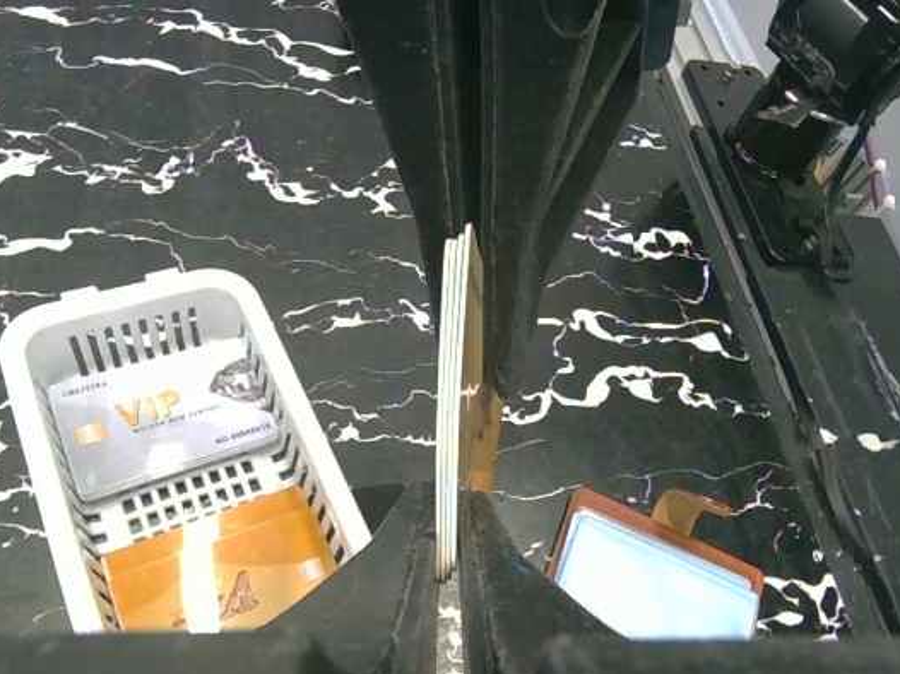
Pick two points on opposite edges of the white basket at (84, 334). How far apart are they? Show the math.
Real span ≈ 10.7 cm
Edges: (31, 479), (305, 396)
Span in pixels = sqrt((305 - 31)^2 + (479 - 396)^2) = 286 px
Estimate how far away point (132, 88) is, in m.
0.432
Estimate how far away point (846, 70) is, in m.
0.429
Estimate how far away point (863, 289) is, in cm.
50.0
